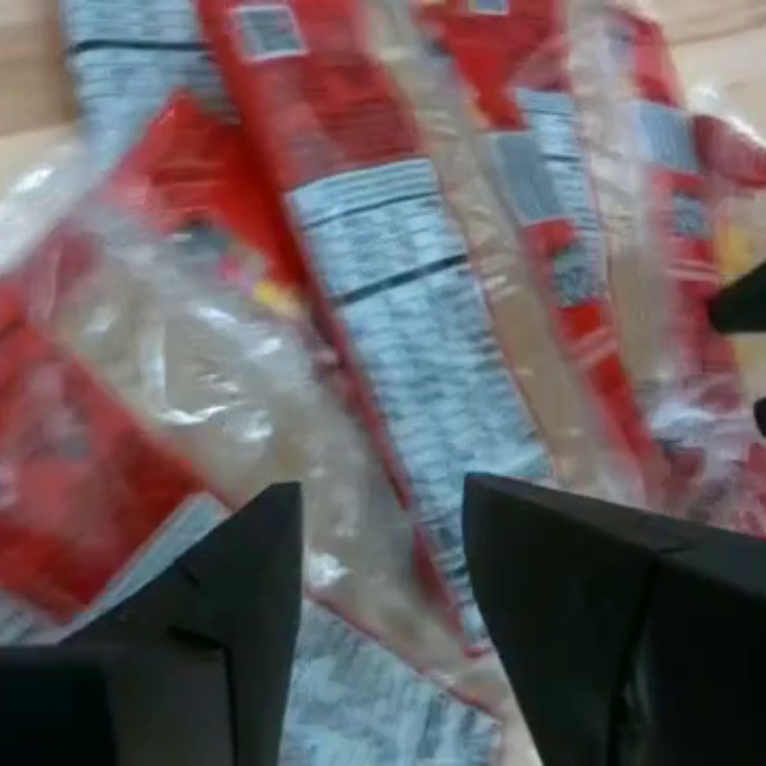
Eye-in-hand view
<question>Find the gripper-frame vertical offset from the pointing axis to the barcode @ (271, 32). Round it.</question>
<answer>Up: 3 inches</answer>
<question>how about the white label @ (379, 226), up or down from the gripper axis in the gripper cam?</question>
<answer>Up</answer>
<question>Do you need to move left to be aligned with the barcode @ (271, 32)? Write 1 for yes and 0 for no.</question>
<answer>1</answer>
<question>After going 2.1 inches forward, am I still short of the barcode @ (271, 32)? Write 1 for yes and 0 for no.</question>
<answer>1</answer>
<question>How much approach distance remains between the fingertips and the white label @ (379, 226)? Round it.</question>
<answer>3 inches</answer>
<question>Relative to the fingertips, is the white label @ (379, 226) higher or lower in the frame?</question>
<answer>Higher</answer>
